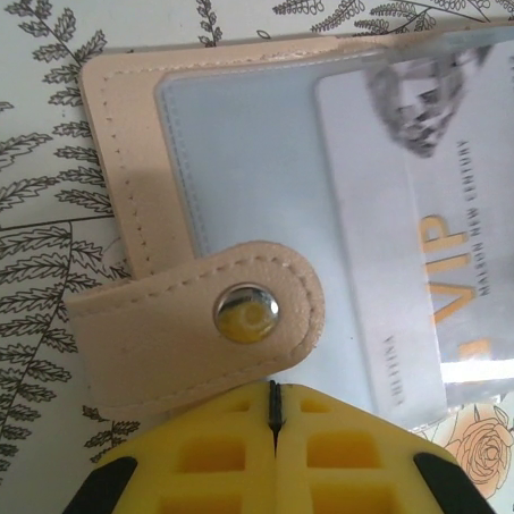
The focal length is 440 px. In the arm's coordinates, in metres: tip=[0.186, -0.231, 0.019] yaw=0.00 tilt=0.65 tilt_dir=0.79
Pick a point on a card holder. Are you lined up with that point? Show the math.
Card holder: pixel (239, 165)
Going straight down, the gripper lands at: (259, 396)
Offset right in the picture ≈ -0.005 m
Offset up in the picture ≈ 0.051 m
Picture right, in the arm's axes = (cos(yaw), sin(yaw)) = (cos(0.00), sin(0.00)) = (1.000, 0.000)
Picture up, in the arm's axes = (-sin(yaw), cos(yaw)) = (0.000, 1.000)
Move = offset right × picture right + offset up × picture up = -0.005 × (1.000, 0.000) + 0.051 × (0.000, 1.000) = (-0.005, 0.051) m
Target = tip + move = (0.186, -0.231) + (-0.005, 0.051) = (0.181, -0.180) m
Length of the move = √((-0.005)² + 0.051²) = 0.051 m
Lined up (within 0.02 m)? 0.051 ≥ 0.02, so no
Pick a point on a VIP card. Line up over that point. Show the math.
VIP card: pixel (432, 233)
Going straight down, the gripper lands at: (259, 396)
Offset right in the picture ≈ 0.043 m
Offset up in the picture ≈ 0.036 m
Picture right, in the arm's axes = (cos(yaw), sin(yaw)) = (cos(0.00), sin(0.00)) = (1.000, 0.000)
Picture up, in the arm's axes = (-sin(yaw), cos(yaw)) = (0.000, 1.000)
Move = offset right × picture right + offset up × picture up = 0.043 × (1.000, 0.000) + 0.036 × (0.000, 1.000) = (0.043, 0.036) m
Target = tip + move = (0.186, -0.231) + (0.043, 0.036) = (0.229, -0.195) m
Length of the move = √(0.043² + 0.036²) = 0.056 m
Lined up before moving (within 0.02 m)? 0.056 ≥ 0.02, so no
